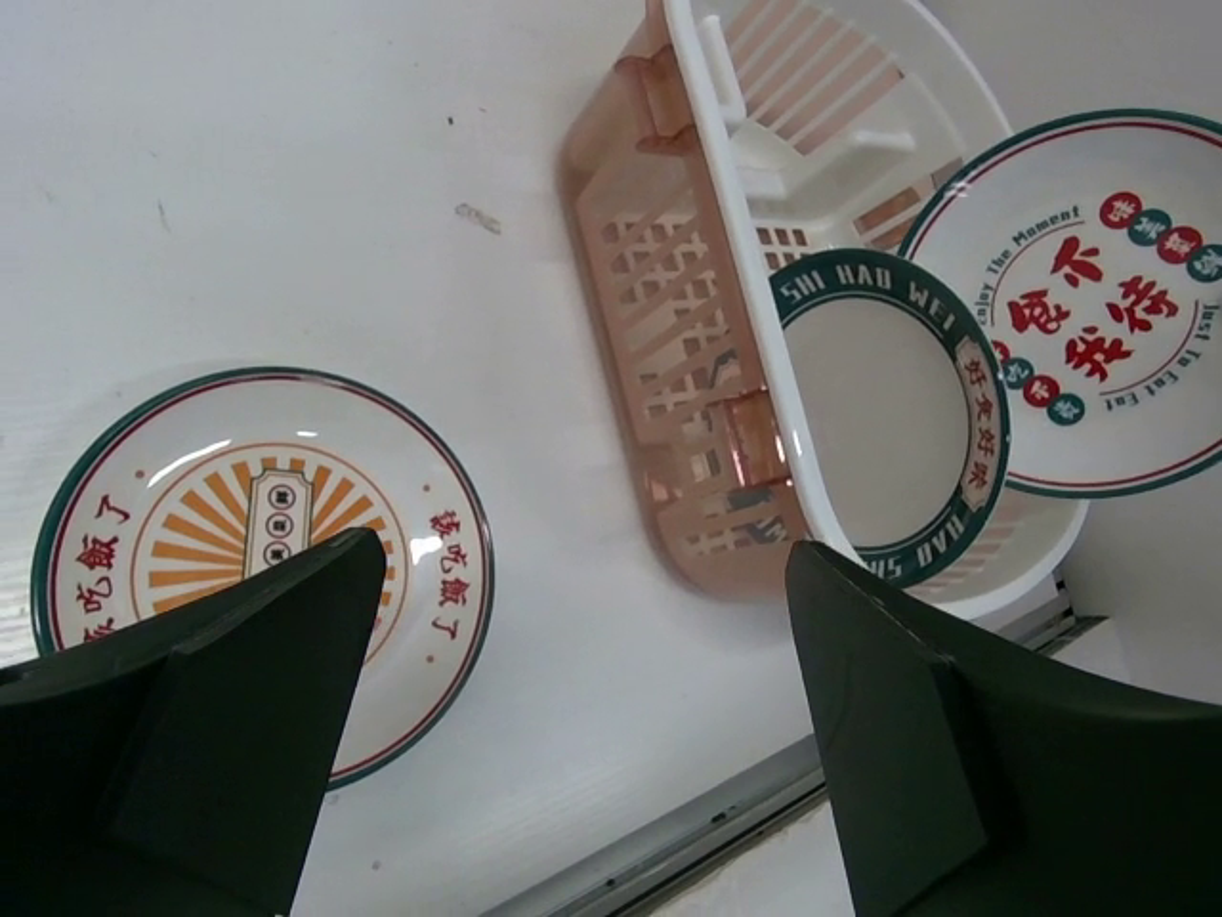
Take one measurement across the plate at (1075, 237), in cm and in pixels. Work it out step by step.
True size ≈ 20.5 cm
Edge pixels: (1061, 119), (1061, 495)
Size in the image = 495 - 119 = 376 px
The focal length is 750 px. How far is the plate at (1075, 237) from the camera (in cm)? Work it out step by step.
Distance from the camera = focal length × true size / size in the image = 750 × 20.5 / 376 = 40.9 cm
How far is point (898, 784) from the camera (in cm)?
9.2
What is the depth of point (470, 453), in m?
0.429
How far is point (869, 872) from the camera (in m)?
0.102
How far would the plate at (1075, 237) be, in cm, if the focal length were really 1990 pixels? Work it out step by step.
Distance from the camera = focal length × true size / size in the image = 1990 × 20.5 / 376 = 108.5 cm
